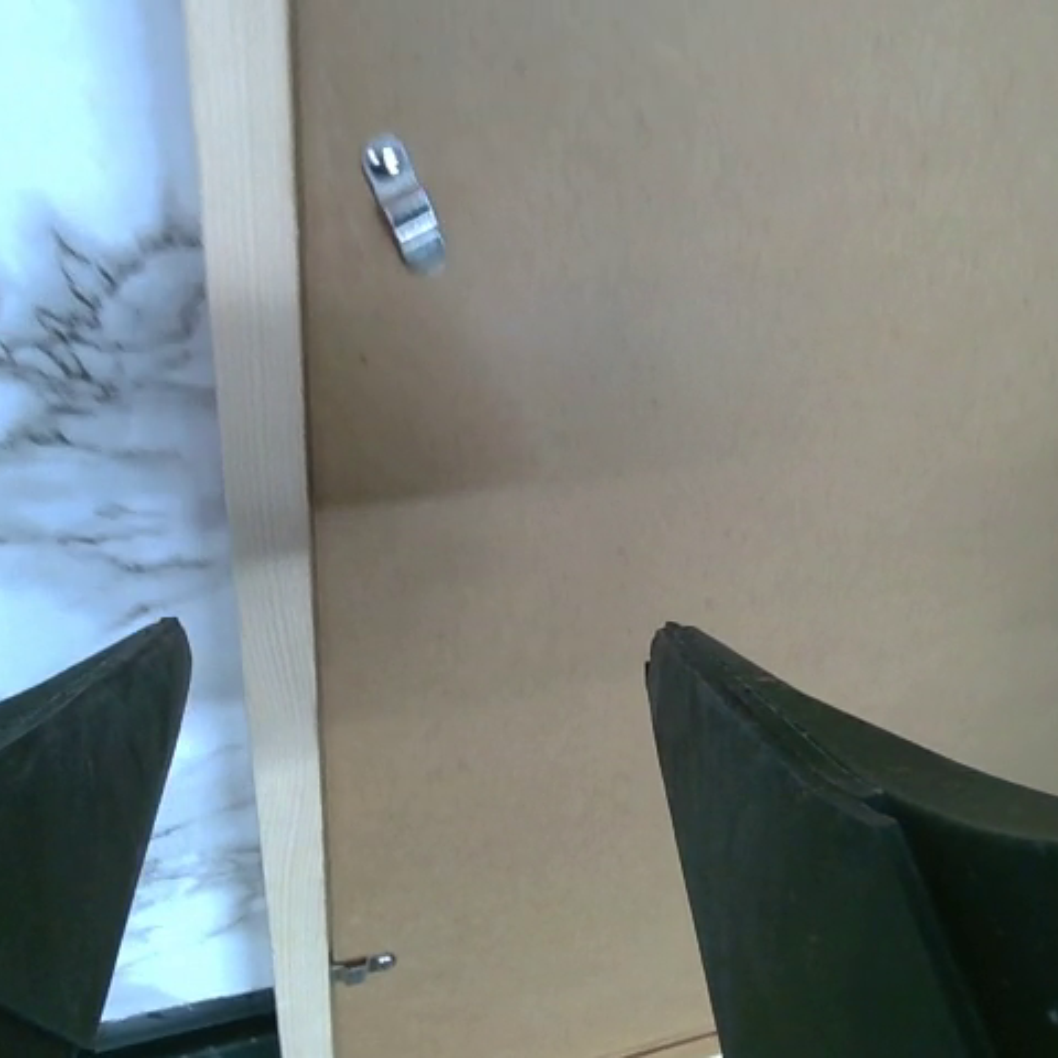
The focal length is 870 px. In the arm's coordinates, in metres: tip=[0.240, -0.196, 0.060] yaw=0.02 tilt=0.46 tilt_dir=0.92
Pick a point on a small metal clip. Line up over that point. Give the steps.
Small metal clip: pixel (402, 199)
Going straight down, the gripper lands at: (373, 537)
Gap right in the picture ≈ 0.008 m
Gap up in the picture ≈ 0.067 m
Picture right, in the arm's axes = (cos(yaw), sin(yaw)) = (cos(0.02), sin(0.02)) = (1.000, 0.020)
Picture up, in the arm's axes = (-sin(yaw), cos(yaw)) = (-0.020, 1.000)
Move = gap right * picture right + gap up * picture up = 0.008 * (1.000, 0.020) + 0.067 * (-0.020, 1.000) = (0.007, 0.067) m
New position = tip + move = (0.240, -0.196) + (0.007, 0.067) = (0.247, -0.129) m
Length of the move = sqrt(0.007^2 + 0.067^2) = 0.067 m
Already lined up (within 0.02 m)? 0.067 >= 0.02, so no
